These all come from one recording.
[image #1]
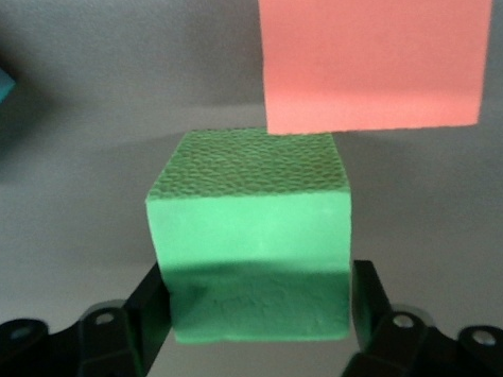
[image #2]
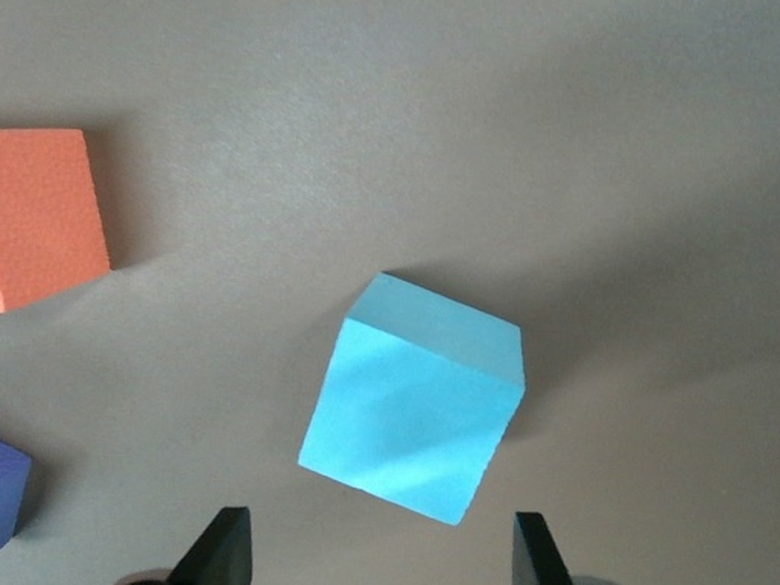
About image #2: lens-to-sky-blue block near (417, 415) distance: 19 cm
